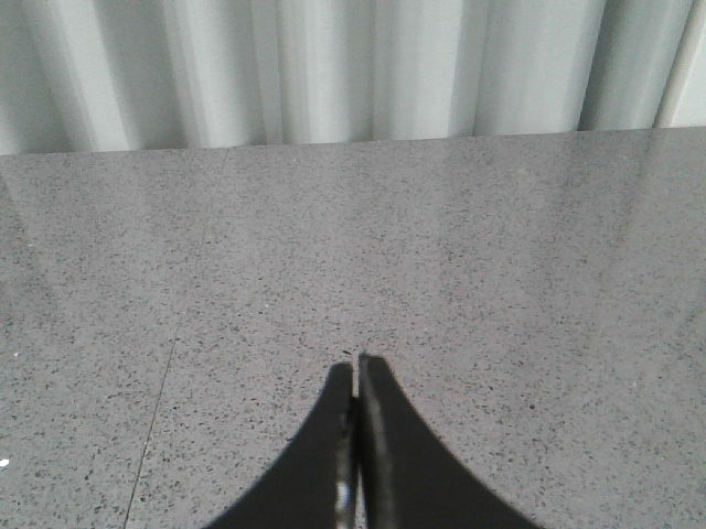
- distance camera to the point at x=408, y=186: 58cm
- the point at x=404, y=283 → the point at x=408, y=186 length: 17cm
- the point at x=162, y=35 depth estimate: 63cm
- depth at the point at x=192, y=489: 30cm
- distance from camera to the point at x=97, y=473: 31cm
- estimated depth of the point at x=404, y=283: 45cm
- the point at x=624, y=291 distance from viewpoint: 44cm
